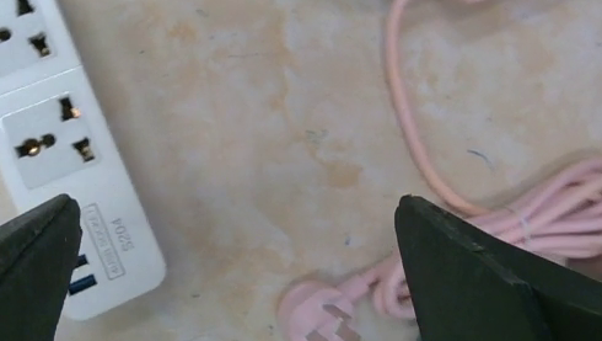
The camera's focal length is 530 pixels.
Of the point at x=424, y=28 and the point at x=519, y=288, the more distant from the viewpoint is the point at x=424, y=28.
The camera depth at the point at x=476, y=318 is ten centimetres.
Measured point to point, the point at x=230, y=273 and the point at x=215, y=88 are ten centimetres apart.
The camera depth at the point at x=230, y=273 is twenty-seven centimetres.
The camera is separated from the point at x=257, y=75 by twenty-seven centimetres.
When the point at x=455, y=267 and the point at x=215, y=88 are compared by distance to the camera, the closer is the point at x=455, y=267.
